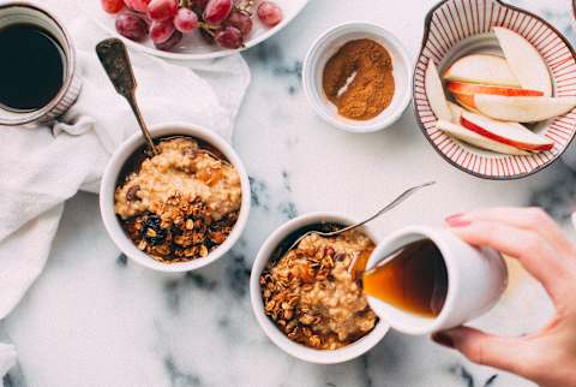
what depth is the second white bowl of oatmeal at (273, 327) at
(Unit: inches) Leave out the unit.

29.6

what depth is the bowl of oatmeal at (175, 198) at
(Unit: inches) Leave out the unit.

29.2

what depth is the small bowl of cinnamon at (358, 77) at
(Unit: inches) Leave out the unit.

32.1

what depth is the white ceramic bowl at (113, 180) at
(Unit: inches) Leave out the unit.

29.8

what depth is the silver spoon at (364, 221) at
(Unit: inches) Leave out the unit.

29.4

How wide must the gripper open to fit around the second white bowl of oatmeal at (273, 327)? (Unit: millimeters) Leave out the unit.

99

